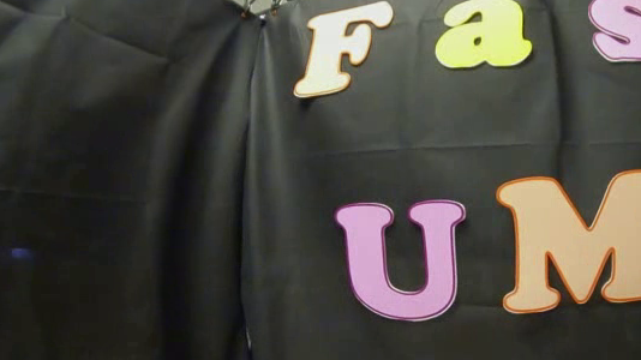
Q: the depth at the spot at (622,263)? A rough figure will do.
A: 53 cm
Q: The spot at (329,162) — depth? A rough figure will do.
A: 90 cm
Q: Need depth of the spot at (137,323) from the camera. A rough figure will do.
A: 71 cm
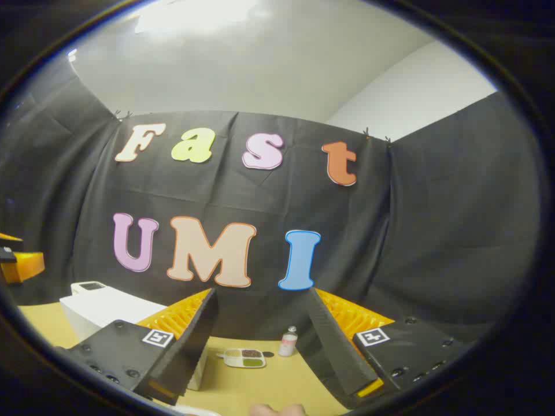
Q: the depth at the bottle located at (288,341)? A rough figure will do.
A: 57 cm
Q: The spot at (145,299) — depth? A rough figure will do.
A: 58 cm
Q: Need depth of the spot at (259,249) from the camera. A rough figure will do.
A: 78 cm
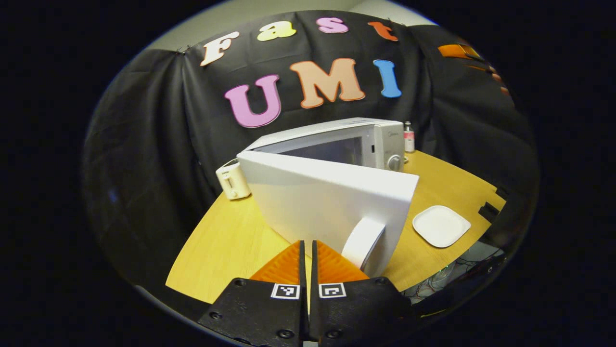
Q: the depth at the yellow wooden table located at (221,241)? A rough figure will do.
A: 35 cm
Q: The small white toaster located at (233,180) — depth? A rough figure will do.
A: 54 cm
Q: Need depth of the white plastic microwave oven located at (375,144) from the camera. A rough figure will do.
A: 32 cm
